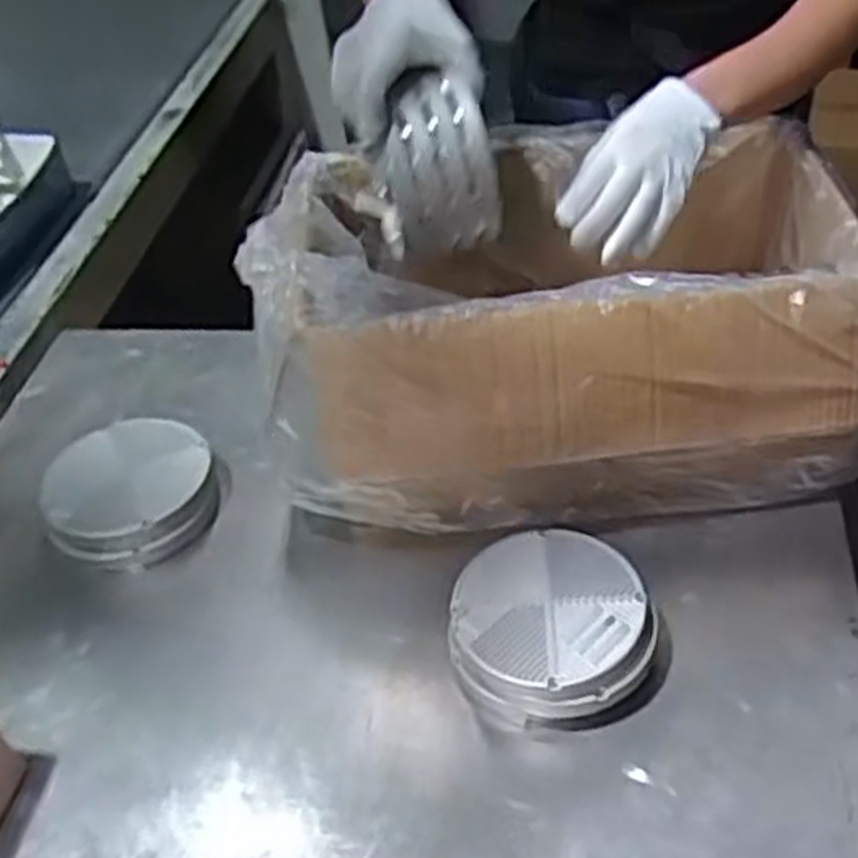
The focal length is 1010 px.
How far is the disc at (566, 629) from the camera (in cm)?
74.8
